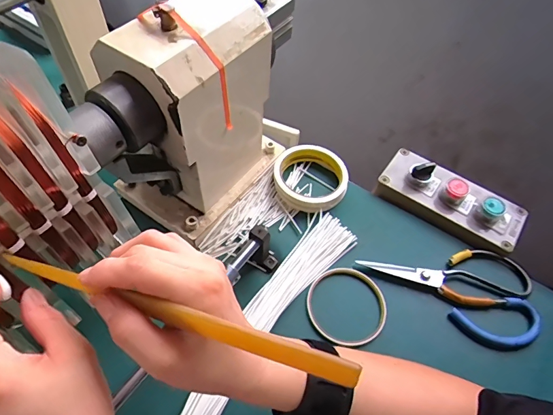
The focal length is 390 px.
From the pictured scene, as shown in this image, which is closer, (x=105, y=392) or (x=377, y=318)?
(x=105, y=392)

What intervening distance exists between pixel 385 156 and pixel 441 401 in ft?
4.058

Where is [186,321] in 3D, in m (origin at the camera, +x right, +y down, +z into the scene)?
(-0.047, 0.060, 0.205)

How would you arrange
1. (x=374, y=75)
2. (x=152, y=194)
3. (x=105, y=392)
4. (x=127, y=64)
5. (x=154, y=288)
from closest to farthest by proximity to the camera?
(x=154, y=288), (x=105, y=392), (x=127, y=64), (x=152, y=194), (x=374, y=75)

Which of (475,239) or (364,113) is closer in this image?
(475,239)

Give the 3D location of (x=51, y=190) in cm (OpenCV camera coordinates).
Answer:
(-15.1, -1.2, 26.1)

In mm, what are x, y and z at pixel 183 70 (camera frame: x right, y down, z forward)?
(-74, -109, 312)

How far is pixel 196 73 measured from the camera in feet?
1.041

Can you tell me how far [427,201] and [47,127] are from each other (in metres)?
0.417

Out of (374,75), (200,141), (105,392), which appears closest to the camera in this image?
(105,392)

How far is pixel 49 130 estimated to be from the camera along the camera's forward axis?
0.810 ft

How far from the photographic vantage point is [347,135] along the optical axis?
4.873 feet

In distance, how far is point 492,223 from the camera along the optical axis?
0.475 metres

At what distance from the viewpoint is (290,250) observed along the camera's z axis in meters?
0.449

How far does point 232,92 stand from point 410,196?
0.837 feet

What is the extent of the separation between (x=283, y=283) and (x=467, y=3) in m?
0.474

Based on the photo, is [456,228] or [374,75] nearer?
[456,228]

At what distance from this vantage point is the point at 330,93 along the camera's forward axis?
1423 mm

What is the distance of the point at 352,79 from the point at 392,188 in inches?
34.35

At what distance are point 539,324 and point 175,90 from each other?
428 mm

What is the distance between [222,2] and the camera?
1.167ft

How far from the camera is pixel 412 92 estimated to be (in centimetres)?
106.5

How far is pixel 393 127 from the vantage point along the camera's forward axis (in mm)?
1292
